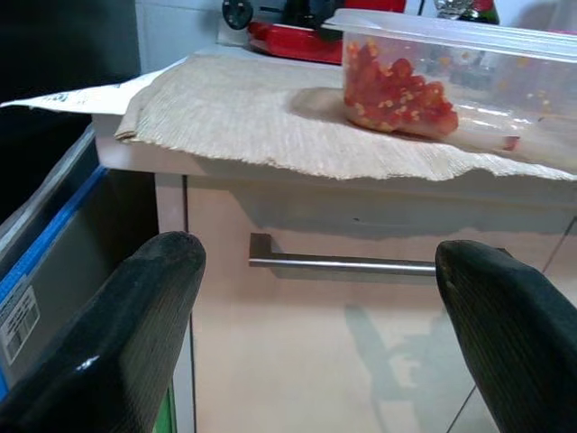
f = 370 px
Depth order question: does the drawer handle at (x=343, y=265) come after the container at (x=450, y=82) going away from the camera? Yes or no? yes
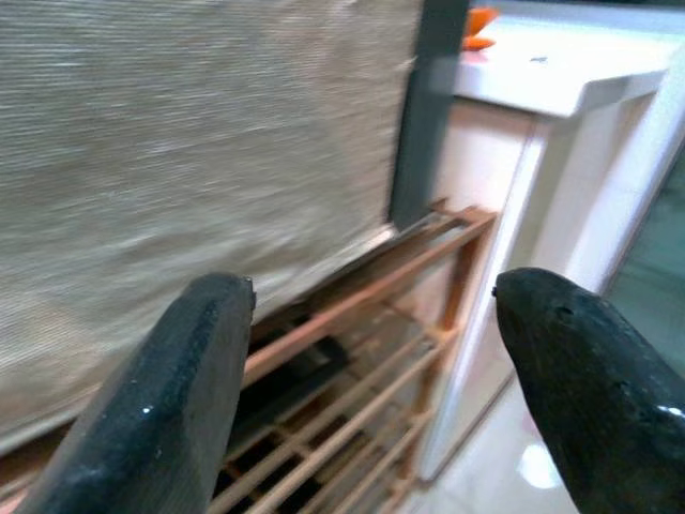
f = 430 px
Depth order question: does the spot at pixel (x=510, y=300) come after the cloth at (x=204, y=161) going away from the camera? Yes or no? no
